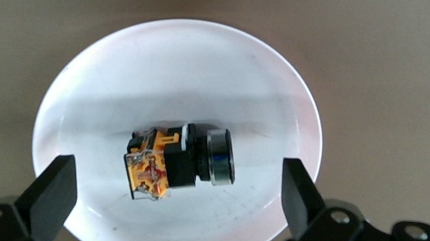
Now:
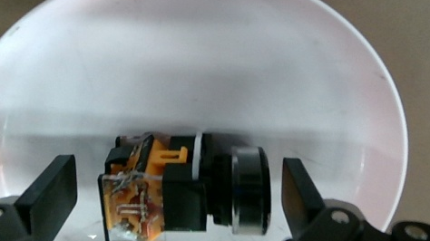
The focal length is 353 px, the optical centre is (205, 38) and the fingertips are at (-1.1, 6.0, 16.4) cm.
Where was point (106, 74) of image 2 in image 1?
[122, 91]
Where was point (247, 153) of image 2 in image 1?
[217, 133]
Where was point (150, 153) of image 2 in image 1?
[155, 139]
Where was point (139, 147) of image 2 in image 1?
[147, 137]
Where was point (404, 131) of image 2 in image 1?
[317, 115]
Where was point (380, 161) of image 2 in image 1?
[308, 131]
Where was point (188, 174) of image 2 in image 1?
[179, 148]
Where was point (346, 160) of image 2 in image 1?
[288, 133]
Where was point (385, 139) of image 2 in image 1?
[308, 117]
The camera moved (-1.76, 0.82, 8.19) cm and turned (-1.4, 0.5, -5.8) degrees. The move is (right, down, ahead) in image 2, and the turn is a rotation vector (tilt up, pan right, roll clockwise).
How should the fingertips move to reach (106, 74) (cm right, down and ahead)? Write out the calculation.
Same point in image 1: (122, 91)
Lens distortion: small
Without the rotation = (122, 91) rotated by (1.4, -0.5, 5.8) degrees = (115, 74)
Disparity in x = 115 - 106 = 9 px, too small to triangulate
Depth ≈ 14.7 cm
Right of the camera = (x - centre x) · depth / focal length = (106 - 205) · 14.7 / 353 = -4.1 cm
Down from the camera = (y - centre y) · depth / focal length = (74 - 38) · 14.7 / 353 = 1.5 cm
From the fingertips = (right, down, depth) - fingertips = (-4.1, 1.5, 14.7) - (-1.1, 6.0, 16.4) = (-3.0, -4.5, -1.7) cm
Between the fingers? no
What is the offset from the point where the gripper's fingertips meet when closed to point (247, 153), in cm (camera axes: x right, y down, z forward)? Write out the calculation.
Same point in image 1: (217, 133)
Lens distortion: small
Without the rotation = (217, 133) rotated by (1.4, -0.5, 5.8) degrees = (205, 124)
Disparity in x = 205 - 247 = -42 px
Pixels from centre = 205 - 205 = 0 px
Depth = (focal length · move right - pixels from centre · move ahead) / disparity = (353 · (-1.76) - 0 · 8.19) / (-42) = (-621.28 - 0) / (-42) = -621.28 / (-42) = 14.8 cm
Right of the camera = (x - centre x) · depth / focal length = (247 - 205) · 14.8 / 353 = 1.8 cm
Down from the camera = (y - centre y) · depth / focal length = (153 - 38) · 14.8 / 353 = 4.8 cm
From the fingertips = (right, down, depth) - fingertips = (1.8, 4.8, 14.8) - (-1.1, 6.0, 16.4) = (2.9, -1.2, -1.6) cm
Between the fingers? maybe
